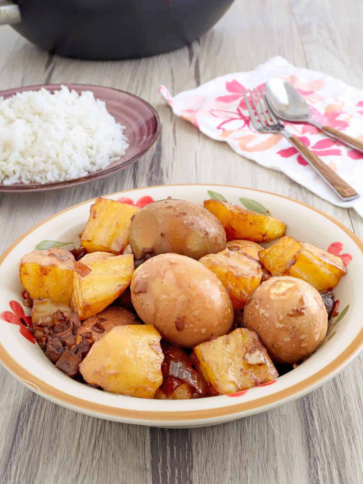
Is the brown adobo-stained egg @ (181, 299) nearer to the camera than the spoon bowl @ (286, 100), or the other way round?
It's the brown adobo-stained egg.
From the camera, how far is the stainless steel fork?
Roughly 63.7 centimeters from the viewpoint.
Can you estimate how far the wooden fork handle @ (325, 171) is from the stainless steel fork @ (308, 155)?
Looks like 2.6 centimeters.
